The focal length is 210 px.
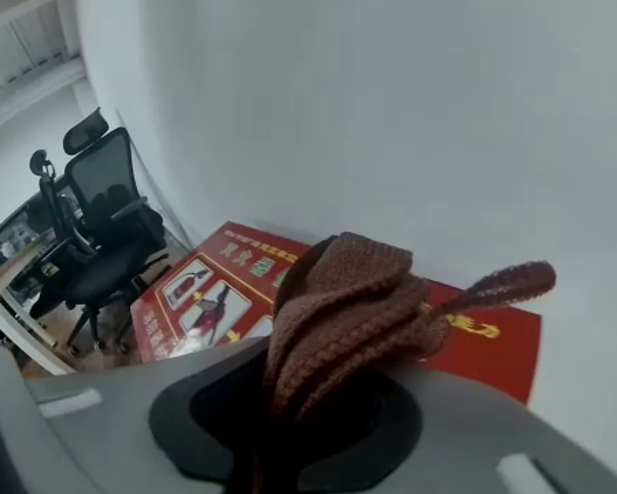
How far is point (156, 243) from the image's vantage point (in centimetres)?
76.9

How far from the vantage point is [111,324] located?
3.015 feet

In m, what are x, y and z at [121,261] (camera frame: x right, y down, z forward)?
(-0.693, 0.056, 0.602)

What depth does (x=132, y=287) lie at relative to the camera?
2.579 ft

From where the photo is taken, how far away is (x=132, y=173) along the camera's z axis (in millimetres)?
755

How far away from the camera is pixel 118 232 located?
794mm

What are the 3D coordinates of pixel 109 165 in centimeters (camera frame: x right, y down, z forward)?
(-96.1, -39.7, 71.1)

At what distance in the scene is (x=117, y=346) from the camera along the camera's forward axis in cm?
71.4

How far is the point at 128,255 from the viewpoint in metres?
0.619

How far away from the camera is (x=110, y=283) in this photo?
0.568 m

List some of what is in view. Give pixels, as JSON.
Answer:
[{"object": "knitted cloth", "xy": [339, 302]}, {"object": "box", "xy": [206, 288]}]
